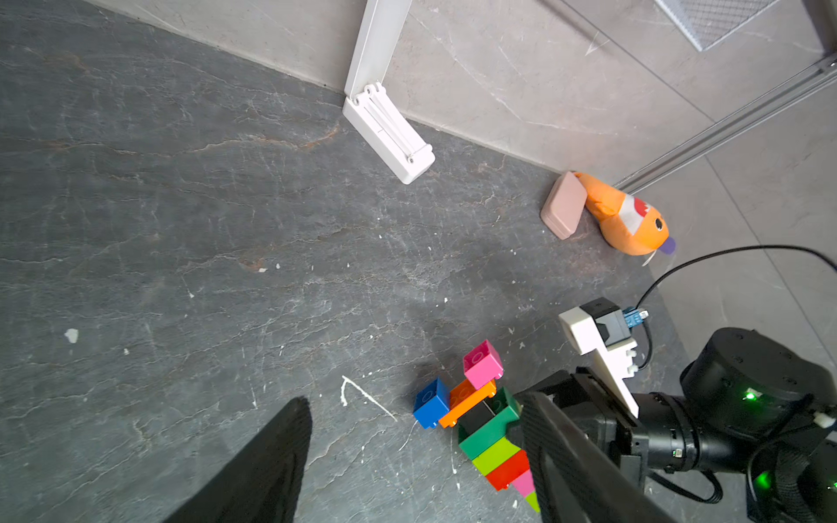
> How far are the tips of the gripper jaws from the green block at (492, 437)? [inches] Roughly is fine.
approx 9 inches
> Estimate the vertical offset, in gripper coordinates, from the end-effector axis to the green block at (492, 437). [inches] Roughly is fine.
down by 7 inches
